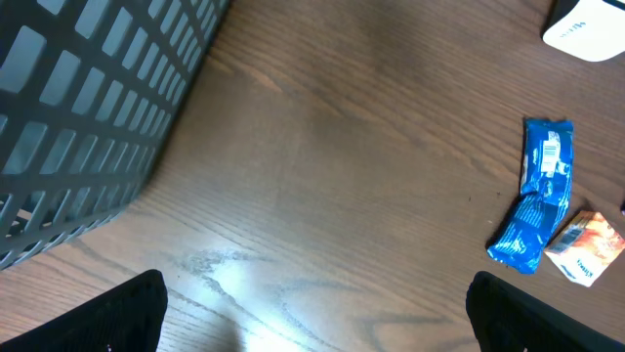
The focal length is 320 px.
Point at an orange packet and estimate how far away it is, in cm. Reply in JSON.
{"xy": [587, 245], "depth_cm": 36.3}
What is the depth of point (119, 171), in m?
0.27
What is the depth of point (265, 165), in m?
0.36
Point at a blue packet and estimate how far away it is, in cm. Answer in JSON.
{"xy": [541, 208], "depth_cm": 37.0}
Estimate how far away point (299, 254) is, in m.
0.36
